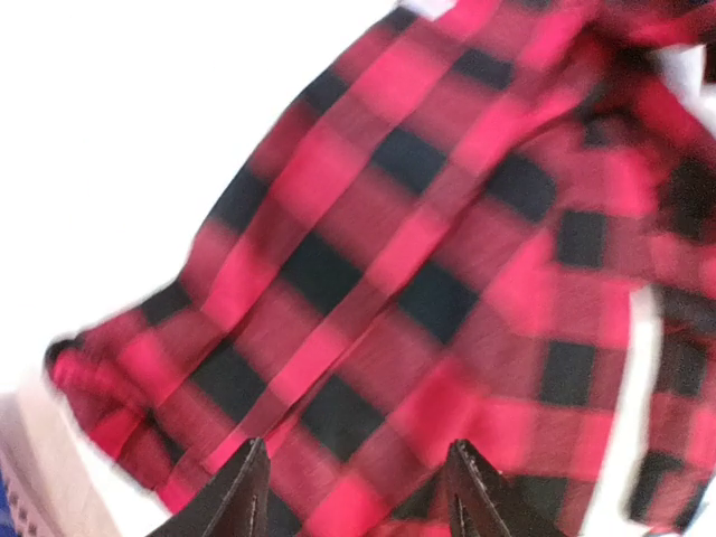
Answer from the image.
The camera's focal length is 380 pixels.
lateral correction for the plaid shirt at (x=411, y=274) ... right
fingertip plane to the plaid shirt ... 116 millimetres
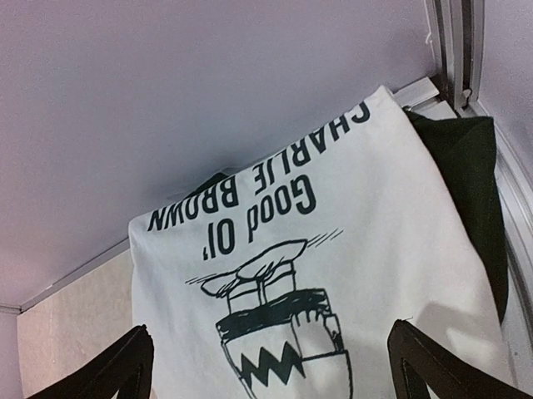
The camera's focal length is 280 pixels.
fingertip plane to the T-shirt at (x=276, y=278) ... 67 millimetres
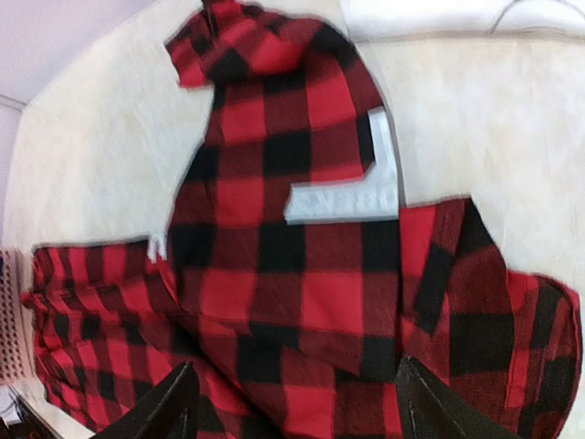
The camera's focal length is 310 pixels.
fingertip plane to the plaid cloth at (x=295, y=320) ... 78 millimetres
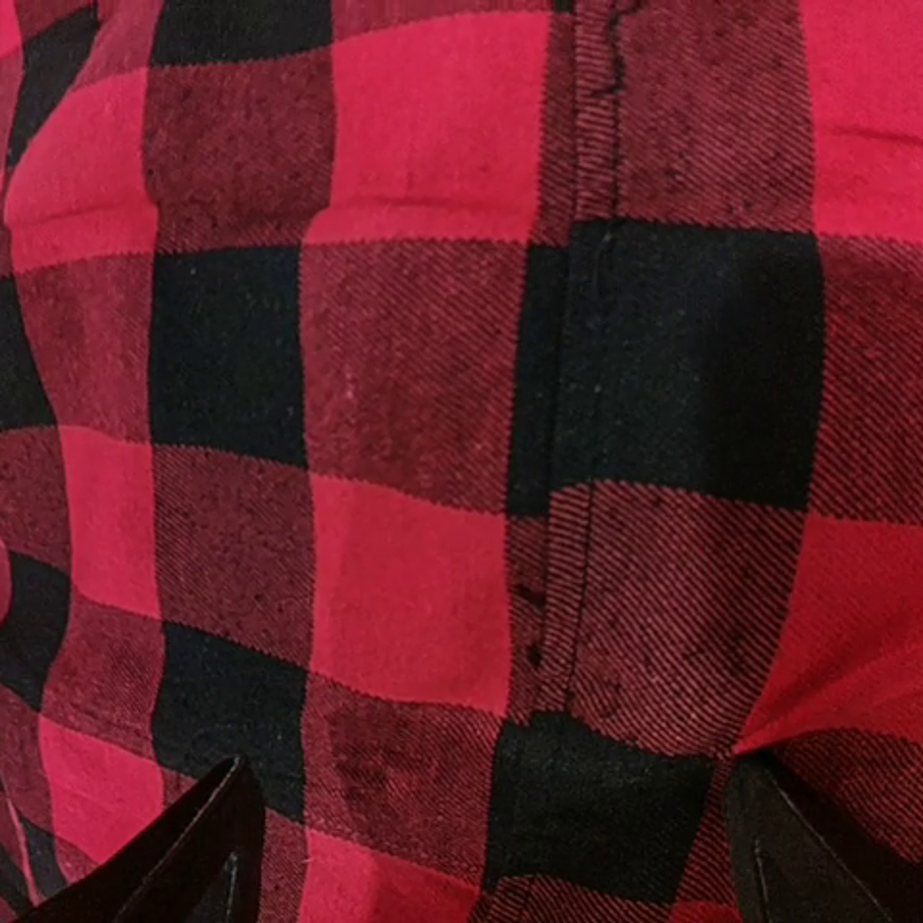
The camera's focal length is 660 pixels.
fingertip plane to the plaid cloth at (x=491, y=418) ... 25 millimetres
